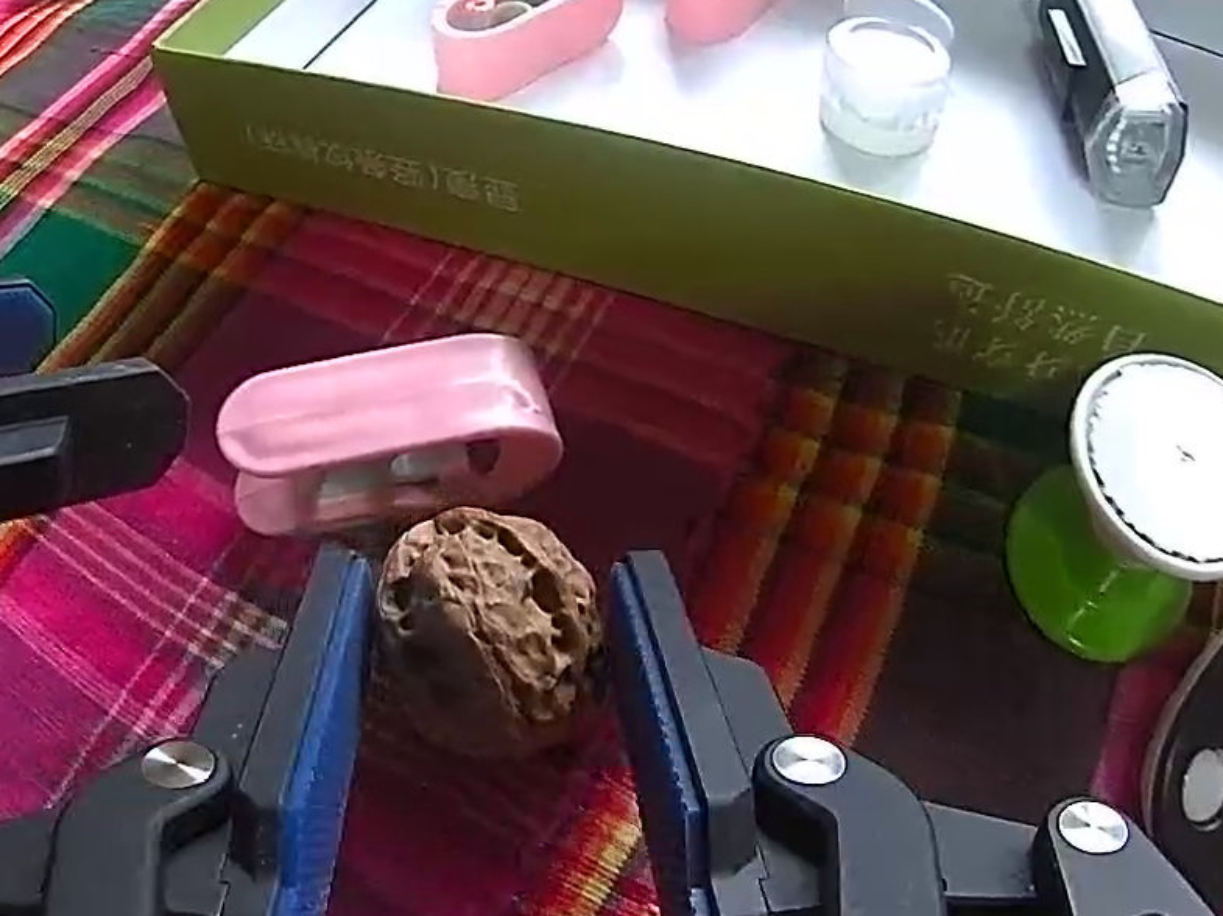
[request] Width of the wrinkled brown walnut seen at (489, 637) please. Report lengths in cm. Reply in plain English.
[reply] The breadth of the wrinkled brown walnut seen at (489, 637) is about 2.6 centimetres.
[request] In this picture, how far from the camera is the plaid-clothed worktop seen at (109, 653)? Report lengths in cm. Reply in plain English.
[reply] The plaid-clothed worktop seen at (109, 653) has a depth from the camera of 13.6 centimetres.
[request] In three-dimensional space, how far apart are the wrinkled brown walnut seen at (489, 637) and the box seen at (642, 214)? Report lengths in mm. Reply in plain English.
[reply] Going straight from the wrinkled brown walnut seen at (489, 637) to the box seen at (642, 214) covers 76 millimetres.
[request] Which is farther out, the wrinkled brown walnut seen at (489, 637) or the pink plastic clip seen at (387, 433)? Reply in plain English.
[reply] As for the wrinkled brown walnut seen at (489, 637) and the pink plastic clip seen at (387, 433), the farther away is the pink plastic clip.
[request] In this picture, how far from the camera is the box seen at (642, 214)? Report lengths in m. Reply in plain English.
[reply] From where the picture was taken, the box seen at (642, 214) is about 0.151 metres away.
